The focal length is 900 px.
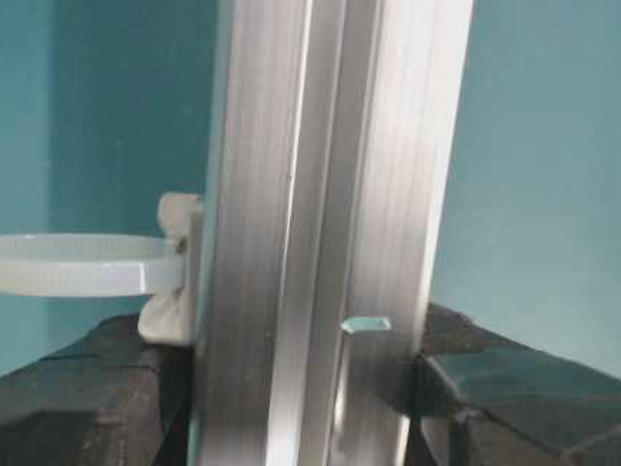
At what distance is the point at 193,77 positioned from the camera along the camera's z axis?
230 millimetres

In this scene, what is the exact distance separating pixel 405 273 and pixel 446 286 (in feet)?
0.425

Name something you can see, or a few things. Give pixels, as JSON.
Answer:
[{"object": "white zip-tie peg", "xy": [27, 263]}]

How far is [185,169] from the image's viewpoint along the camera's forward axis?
23.5 centimetres

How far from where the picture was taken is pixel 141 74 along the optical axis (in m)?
0.230

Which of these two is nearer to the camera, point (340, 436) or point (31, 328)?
point (340, 436)

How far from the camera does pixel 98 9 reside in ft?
0.743

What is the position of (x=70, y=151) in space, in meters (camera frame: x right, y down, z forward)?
(-0.062, -0.021, 0.234)

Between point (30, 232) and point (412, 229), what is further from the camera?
point (30, 232)

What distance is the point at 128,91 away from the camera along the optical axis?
0.231 m

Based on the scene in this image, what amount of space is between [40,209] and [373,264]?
5.64 inches

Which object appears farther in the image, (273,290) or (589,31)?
(589,31)

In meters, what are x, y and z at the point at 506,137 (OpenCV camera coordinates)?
(0.051, -0.025, 0.237)

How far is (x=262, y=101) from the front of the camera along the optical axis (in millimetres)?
113

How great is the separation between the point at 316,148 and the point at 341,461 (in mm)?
42

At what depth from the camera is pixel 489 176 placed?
9.40 inches

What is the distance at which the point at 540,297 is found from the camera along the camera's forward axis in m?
0.247

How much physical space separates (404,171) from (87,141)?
13.7 centimetres
